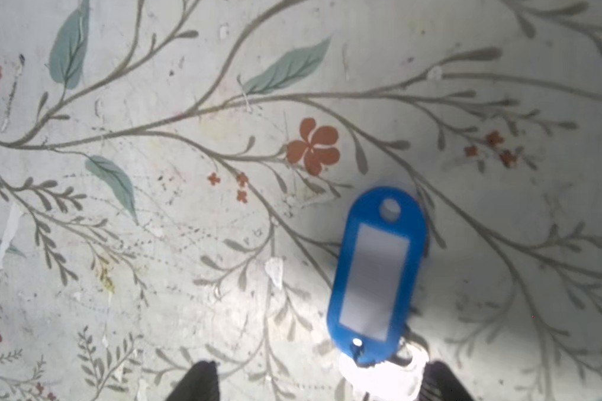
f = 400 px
- For the blue-tagged key, is its width over 1 centimeter? Return JSON.
- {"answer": true}
- I'd like the real length of the blue-tagged key, please. Measure in cm. Round it. Return JSON.
- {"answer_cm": 5}
